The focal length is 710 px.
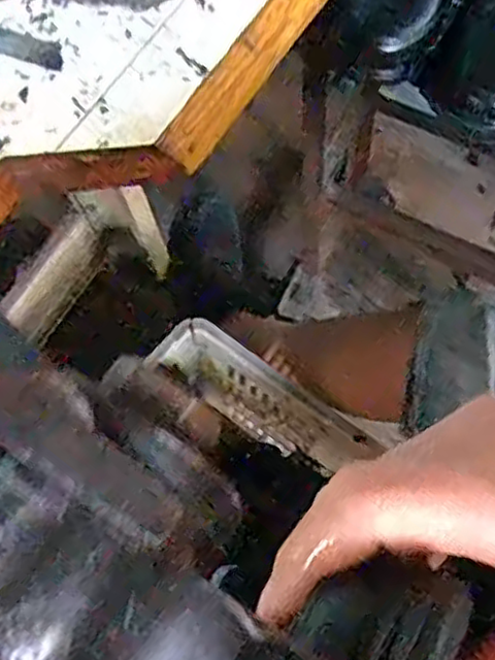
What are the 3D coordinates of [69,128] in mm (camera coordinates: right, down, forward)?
(-102, -115, 429)

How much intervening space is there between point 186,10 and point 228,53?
41 mm

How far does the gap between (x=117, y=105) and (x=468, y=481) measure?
337 mm

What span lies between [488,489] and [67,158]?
1.107 feet

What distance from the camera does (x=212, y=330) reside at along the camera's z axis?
2.664ft

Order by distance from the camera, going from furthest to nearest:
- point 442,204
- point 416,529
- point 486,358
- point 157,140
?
point 442,204, point 486,358, point 157,140, point 416,529

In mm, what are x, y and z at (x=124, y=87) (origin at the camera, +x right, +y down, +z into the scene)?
(-72, -142, 438)

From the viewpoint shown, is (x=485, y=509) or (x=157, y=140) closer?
(x=485, y=509)

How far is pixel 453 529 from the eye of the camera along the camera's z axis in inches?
6.68

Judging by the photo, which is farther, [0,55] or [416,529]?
[0,55]

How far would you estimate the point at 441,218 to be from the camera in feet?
4.14

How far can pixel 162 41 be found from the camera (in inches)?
17.74

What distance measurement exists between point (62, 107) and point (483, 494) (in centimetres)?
35.5

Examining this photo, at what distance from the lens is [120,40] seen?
17.80 inches

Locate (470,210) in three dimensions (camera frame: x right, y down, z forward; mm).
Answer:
(397, -208, 1260)

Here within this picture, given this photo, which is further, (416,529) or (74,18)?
(74,18)

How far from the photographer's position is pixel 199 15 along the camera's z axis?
1.500 feet

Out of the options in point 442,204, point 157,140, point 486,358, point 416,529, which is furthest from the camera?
point 442,204

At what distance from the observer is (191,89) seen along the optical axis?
0.44 metres

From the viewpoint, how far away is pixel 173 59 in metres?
0.45

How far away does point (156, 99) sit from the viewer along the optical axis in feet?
1.42

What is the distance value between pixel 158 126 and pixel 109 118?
0.03 metres

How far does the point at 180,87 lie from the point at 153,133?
0.119 ft
